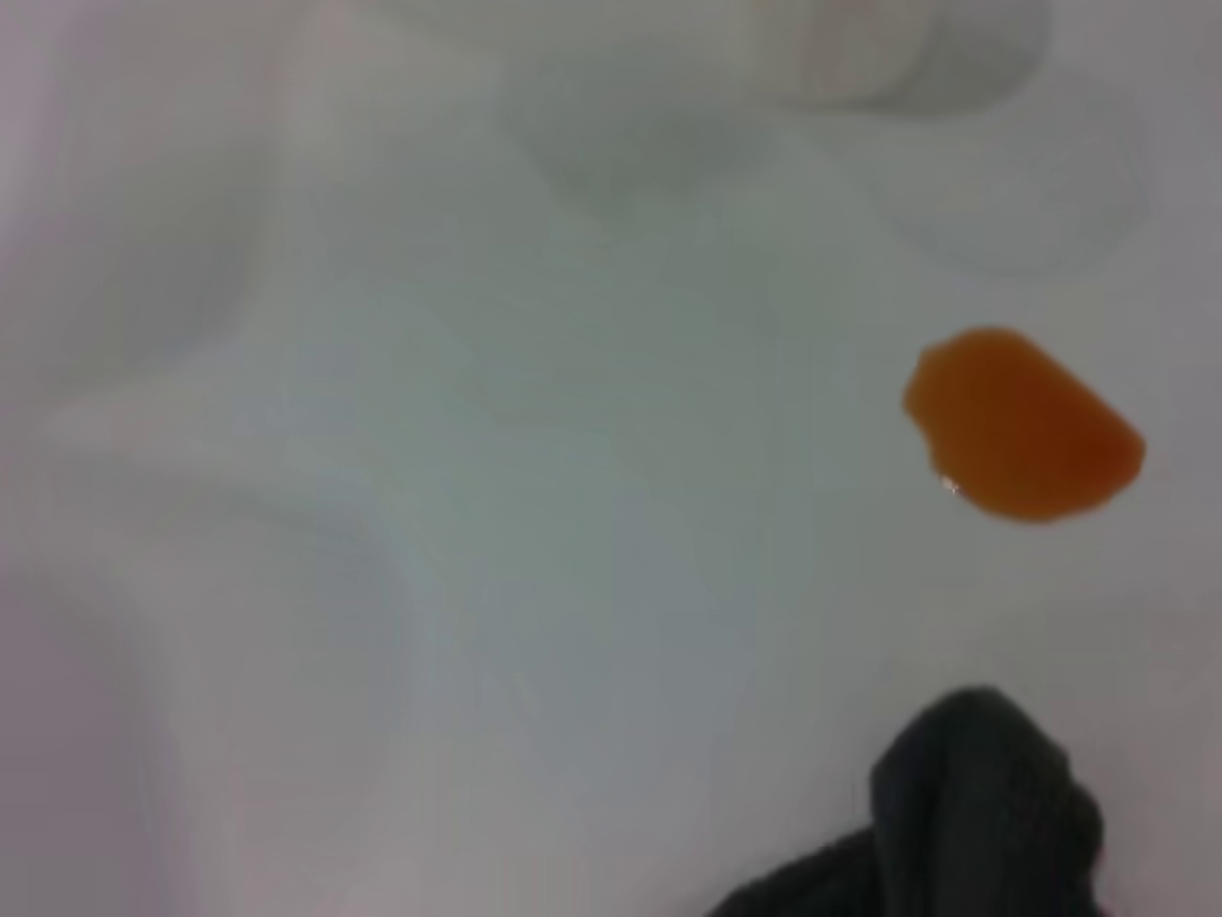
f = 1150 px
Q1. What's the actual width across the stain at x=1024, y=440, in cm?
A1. 5.1 cm

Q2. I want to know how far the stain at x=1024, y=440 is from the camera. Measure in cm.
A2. 26.4 cm

